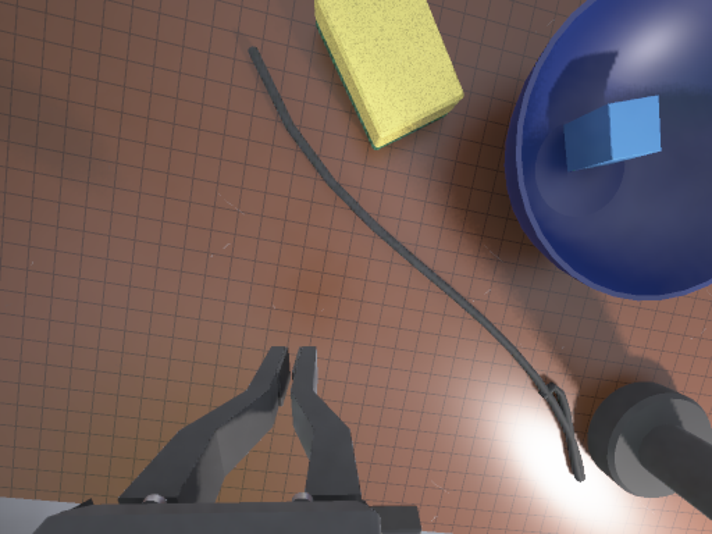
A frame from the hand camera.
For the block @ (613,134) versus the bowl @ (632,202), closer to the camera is the block.
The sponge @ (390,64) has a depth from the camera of 16.0 cm.
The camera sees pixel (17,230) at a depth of 17.9 cm.
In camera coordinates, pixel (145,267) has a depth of 18.8 cm.
